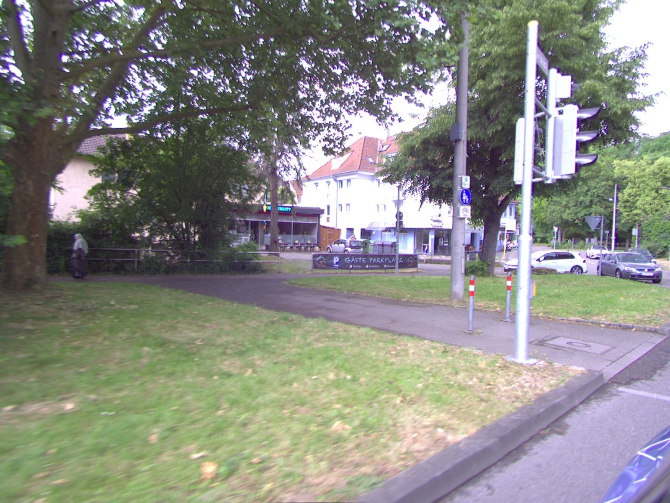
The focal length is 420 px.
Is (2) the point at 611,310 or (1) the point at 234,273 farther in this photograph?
(1) the point at 234,273

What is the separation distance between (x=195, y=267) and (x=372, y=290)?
9.20m

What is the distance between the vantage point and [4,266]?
8814 mm

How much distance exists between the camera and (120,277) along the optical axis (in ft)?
49.9

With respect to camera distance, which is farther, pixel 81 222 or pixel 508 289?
pixel 81 222

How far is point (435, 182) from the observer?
1859 cm

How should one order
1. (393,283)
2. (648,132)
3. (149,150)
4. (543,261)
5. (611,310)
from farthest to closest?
1. (543,261)
2. (149,150)
3. (648,132)
4. (393,283)
5. (611,310)

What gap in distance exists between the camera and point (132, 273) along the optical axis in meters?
17.0

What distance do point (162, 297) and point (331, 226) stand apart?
3335 centimetres

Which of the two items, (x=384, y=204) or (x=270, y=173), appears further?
(x=384, y=204)

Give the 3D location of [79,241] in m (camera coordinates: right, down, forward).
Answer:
(-8.92, -0.34, 14.12)

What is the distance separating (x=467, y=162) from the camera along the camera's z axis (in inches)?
764

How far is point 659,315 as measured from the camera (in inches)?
360

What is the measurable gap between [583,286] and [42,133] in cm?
1588

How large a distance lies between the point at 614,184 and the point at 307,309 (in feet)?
273

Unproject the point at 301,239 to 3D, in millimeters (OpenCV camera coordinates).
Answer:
(-3198, -1098, 39207)

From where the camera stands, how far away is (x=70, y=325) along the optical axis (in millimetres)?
6055

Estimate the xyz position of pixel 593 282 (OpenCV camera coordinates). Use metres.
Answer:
(9.15, 1.06, 15.14)

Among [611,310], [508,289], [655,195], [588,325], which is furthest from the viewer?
[655,195]

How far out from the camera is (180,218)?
56.6 ft

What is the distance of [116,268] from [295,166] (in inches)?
584

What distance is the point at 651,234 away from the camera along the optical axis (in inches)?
1644

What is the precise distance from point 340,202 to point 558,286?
125ft
